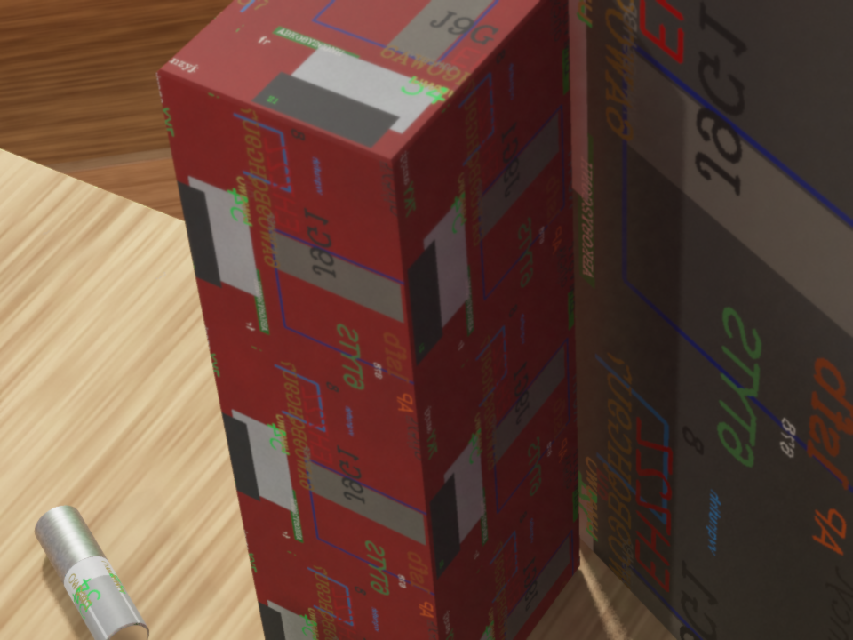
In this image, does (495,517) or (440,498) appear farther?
(495,517)

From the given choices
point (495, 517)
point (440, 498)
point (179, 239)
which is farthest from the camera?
point (179, 239)

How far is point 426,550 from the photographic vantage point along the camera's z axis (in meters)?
0.54

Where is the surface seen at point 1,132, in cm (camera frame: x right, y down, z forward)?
(-33.7, -14.9, 177.8)

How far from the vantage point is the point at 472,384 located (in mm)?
527

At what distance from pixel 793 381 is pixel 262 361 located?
4.88 inches

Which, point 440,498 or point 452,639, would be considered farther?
point 452,639

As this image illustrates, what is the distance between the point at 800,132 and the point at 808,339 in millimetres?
55

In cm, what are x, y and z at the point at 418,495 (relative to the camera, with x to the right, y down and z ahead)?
(-0.2, 4.1, 52.9)

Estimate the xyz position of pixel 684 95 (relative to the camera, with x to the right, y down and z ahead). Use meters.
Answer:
(0.056, -0.048, 0.483)

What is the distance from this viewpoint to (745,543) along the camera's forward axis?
55.7 cm

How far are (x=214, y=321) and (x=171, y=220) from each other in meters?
0.23

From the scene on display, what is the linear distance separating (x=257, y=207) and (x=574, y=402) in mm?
134

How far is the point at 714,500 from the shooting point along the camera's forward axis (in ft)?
1.84

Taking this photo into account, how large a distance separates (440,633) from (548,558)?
0.06 m

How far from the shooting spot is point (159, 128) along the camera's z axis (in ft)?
5.80

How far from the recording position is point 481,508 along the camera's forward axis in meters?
0.56

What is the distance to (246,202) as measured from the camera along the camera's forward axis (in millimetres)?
490

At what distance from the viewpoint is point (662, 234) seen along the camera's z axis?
0.52 meters

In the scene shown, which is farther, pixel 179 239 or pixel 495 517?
pixel 179 239

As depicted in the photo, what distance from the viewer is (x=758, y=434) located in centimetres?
52.5

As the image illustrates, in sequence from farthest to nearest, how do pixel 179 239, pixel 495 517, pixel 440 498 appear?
pixel 179 239 → pixel 495 517 → pixel 440 498

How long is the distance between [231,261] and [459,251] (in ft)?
0.17
